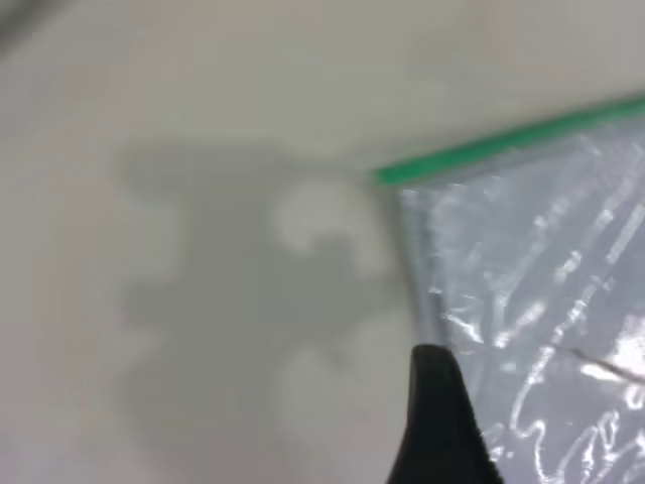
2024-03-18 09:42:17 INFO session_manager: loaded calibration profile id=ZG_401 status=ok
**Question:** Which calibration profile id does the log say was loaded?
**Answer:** ZG_401

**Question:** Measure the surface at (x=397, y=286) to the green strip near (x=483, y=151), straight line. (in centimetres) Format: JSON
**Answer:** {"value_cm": 9.2}

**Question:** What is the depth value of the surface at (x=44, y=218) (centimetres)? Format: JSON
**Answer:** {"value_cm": 32.6}

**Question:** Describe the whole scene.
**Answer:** A shiny, wrinkled piece of clear or greyish plastic that looks like a bag lies on a pale surface at the right, with a coloured strip along its top edge. A dark fingertip comes in from the bottom, and a soft, irregular shadow falls on the surface to the left. The picture is rather blurry.

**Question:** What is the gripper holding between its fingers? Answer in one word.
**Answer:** Nothing

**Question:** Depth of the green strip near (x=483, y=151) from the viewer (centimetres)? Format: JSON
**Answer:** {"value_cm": 35.4}

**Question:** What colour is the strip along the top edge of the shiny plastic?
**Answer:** Green

